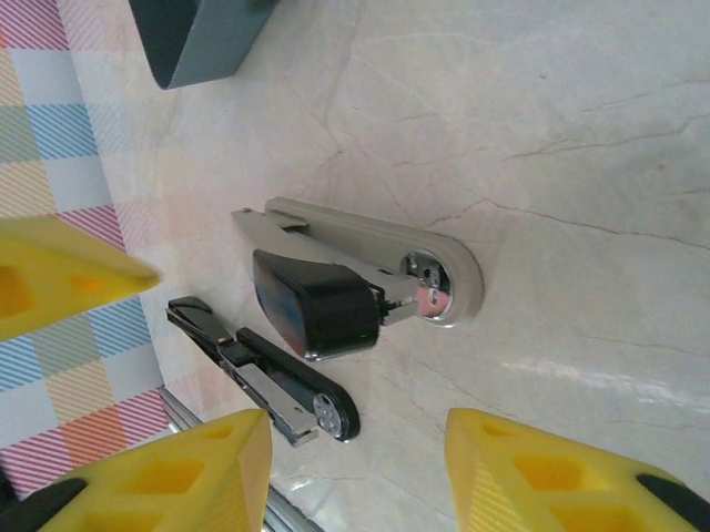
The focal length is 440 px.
In the depth comparison of the point at (231, 201) and the point at (526, 499), the closer one is the point at (526, 499).
From the camera's viewpoint, the farther of the point at (415, 386) and the point at (100, 228) is the point at (100, 228).
From the viewpoint of this photo, the point at (129, 418) is 79.8 cm away.
The point at (696, 378) is at a depth of 11.6 cm.
The z-distance from the camera to the point at (290, 126) is 24.0 cm.
The direct distance between the point at (290, 126) and the point at (100, 228) works out to 66.4 cm.
A string stretched from the point at (415, 386) to the point at (129, 418) would measure 76.5 cm.
